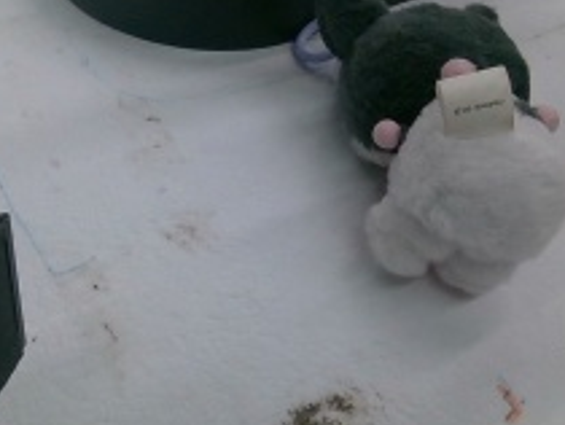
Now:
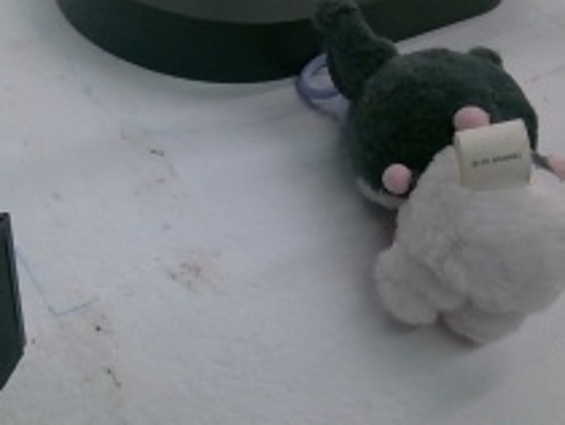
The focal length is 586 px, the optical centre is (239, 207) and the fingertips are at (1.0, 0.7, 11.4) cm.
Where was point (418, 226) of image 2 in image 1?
[405, 178]
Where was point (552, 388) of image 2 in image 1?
[546, 337]
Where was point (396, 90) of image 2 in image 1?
[385, 46]
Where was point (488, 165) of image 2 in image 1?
[470, 112]
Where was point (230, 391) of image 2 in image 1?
[223, 343]
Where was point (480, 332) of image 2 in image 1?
[471, 282]
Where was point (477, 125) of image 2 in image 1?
[458, 73]
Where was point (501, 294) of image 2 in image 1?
[488, 241]
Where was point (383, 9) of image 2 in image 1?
out of view
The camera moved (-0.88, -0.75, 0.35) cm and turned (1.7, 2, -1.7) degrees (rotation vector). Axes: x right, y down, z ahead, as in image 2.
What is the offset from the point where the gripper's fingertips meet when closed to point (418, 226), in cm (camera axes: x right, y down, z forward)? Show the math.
In image 1: (405, 178)
Lens distortion: small
Without the rotation = (405, 178) rotated by (-1.7, -2, 1.7) degrees = (383, 200)
Shift in x = 383 − 418 = -35 px
Pixels from centre = 383 − 239 = 144 px
Depth = (focal length × move right − pixels from centre × move ahead) ÷ shift = (586 × (-0.88) − 144 × 0.35) ÷ (-35) = (-515.68 − 50.4) ÷ (-35) = -566.08 ÷ (-35) = 16.2 cm
Right of the camera = (x − centre x) × depth ÷ focal length = (418 − 239) × 16.2 ÷ 586 = 4.9 cm
Down from the camera = (y − centre y) × depth ÷ focal length = (226 − 207) × 16.2 ÷ 586 = 0.5 cm
From the fingertips = (right, down, depth) − fingertips = (4.9, 0.5, 16.2) − (1.0, 0.7, 11.4) = (3.9, -0.2, 4.8) cm
If I closed now, would that point be between the fingertips? no
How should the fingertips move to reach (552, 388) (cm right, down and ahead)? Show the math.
In image 1: (546, 337)
Lens distortion: small
Without the rotation = (546, 337) rotated by (-1.7, -2, 1.7) degrees = (518, 362)
Shift in x = 518 − 552 = -34 px
Pixels from centre = 518 − 239 = 279 px
Depth = (focal length × move right − pixels from centre × move ahead) ÷ shift = (586 × (-0.88) − 279 × 0.35) ÷ (-34) = (-515.68 − 97.65) ÷ (-34) = -613.33 ÷ (-34) = 18.0 cm
Right of the camera ≈ 9.7 cm
Down from the camera ≈ 5.7 cm
From the fingertips = (right, down, depth) − fingertips = (9.7, 5.7, 18.0) − (1.0, 0.7, 11.4) = (8.7, 5.0, 6.6) cm
If I closed now, would that point be between the fingertips? no
